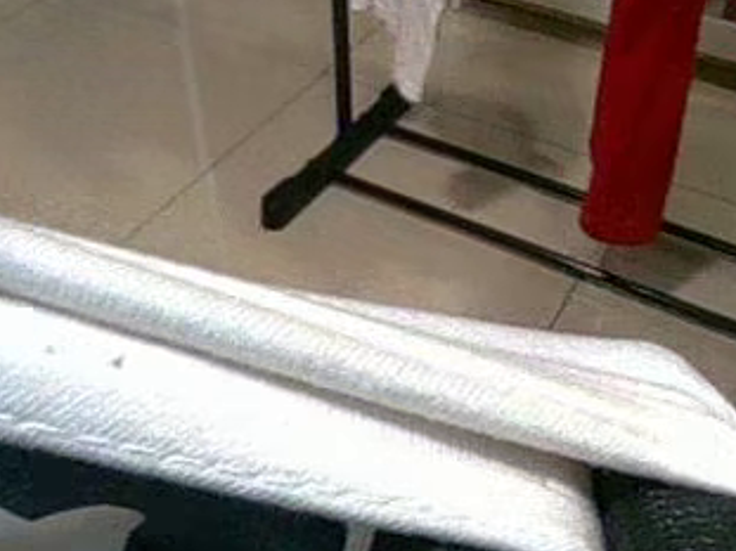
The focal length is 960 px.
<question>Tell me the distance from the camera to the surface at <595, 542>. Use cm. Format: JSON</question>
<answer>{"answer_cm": 6.6}</answer>
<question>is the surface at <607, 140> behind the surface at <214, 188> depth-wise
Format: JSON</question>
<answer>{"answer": false}</answer>
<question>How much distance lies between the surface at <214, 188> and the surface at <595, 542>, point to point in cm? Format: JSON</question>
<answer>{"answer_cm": 126.2}</answer>
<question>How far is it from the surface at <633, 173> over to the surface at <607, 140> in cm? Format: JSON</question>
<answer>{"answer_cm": 4.4}</answer>
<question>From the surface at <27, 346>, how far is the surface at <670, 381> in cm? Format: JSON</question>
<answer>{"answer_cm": 5.3}</answer>
